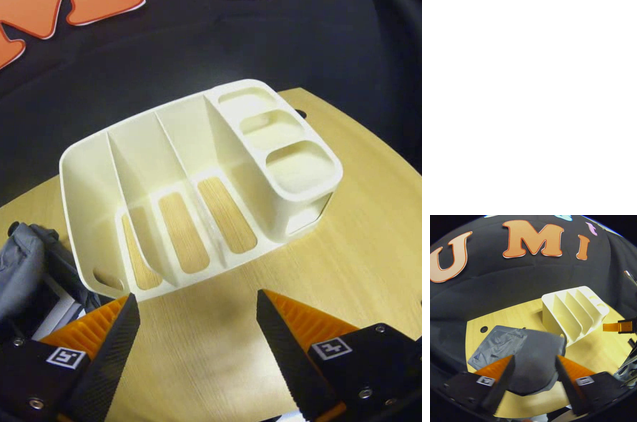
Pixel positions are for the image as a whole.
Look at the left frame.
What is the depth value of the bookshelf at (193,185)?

43.1 cm

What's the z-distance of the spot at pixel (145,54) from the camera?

36.3 cm

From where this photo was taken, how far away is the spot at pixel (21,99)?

30.9 cm

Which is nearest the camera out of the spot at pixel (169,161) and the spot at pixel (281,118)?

The spot at pixel (281,118)

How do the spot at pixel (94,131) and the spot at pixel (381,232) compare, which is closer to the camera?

The spot at pixel (381,232)

